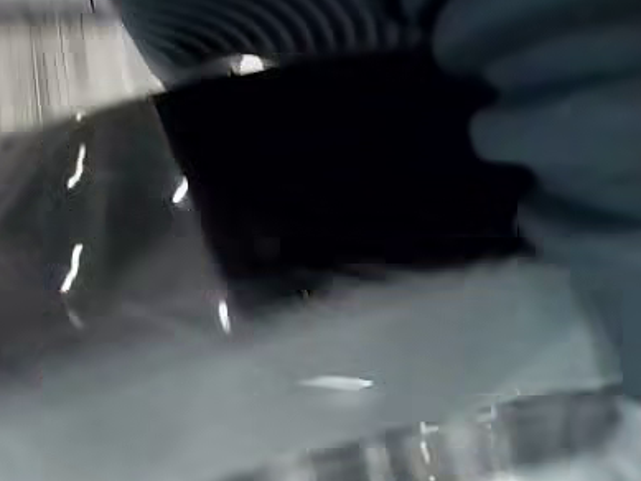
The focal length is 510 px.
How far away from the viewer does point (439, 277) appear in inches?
3.30

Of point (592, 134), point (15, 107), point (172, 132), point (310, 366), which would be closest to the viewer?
point (592, 134)

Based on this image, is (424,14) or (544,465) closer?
(424,14)

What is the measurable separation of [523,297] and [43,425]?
0.271 feet

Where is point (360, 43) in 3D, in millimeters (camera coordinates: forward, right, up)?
(89, 7, 32)

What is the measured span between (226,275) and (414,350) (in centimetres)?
3.5

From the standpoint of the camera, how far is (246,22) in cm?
9.4

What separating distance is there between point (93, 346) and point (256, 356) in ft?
0.088

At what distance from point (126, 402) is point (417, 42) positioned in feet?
0.243

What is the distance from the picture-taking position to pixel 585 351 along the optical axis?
85 mm

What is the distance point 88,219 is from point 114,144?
0.051 ft

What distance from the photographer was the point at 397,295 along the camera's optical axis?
8.5 cm

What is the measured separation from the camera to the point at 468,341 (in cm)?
8.5

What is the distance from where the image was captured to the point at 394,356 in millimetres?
83

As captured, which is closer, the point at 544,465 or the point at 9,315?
the point at 9,315

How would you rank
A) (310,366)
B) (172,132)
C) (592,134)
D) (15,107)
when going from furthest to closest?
(15,107) → (172,132) → (310,366) → (592,134)

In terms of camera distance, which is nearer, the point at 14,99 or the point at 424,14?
the point at 424,14

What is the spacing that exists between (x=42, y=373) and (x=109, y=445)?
1.6 centimetres

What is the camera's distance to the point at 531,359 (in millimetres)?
85

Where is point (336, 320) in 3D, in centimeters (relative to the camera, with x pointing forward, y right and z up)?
(8.4, 0.3, -1.3)

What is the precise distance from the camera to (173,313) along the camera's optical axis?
89 mm

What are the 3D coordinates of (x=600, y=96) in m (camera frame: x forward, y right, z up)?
(0.048, 0.027, 0.014)

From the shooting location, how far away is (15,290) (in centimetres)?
9.4
